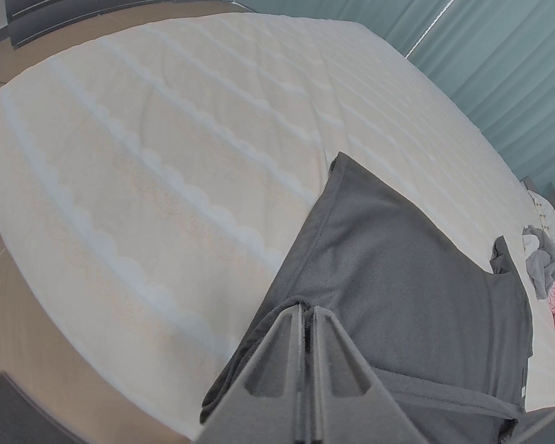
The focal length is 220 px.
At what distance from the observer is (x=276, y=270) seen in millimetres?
182

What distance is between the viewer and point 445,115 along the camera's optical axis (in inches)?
23.83

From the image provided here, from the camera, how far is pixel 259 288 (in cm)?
17.2

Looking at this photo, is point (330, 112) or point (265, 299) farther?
point (330, 112)

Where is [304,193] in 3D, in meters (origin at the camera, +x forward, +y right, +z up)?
(0.225, 0.028, 0.029)

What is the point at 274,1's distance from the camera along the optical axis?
4.097 feet

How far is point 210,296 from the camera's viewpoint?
15.7 cm

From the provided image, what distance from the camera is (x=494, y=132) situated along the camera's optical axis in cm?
98.0

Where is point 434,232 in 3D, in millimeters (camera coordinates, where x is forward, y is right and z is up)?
(265, 223, -20)

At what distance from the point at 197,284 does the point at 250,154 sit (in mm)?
136

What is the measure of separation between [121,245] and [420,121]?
24.32 inches

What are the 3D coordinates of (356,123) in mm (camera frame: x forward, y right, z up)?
(321, 128, 161)

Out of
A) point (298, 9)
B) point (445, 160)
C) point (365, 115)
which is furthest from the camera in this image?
point (298, 9)

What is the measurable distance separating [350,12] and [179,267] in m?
1.772

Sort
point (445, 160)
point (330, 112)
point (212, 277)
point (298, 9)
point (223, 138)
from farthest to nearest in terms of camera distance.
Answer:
point (298, 9) > point (445, 160) > point (330, 112) > point (223, 138) > point (212, 277)

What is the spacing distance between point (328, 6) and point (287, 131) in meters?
1.657

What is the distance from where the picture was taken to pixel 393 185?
0.935 ft

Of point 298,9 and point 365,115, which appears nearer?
point 365,115

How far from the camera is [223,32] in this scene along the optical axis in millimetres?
317

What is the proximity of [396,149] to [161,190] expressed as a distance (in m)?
0.359

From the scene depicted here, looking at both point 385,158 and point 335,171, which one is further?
point 385,158

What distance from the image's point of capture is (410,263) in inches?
9.07

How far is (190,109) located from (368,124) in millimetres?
281
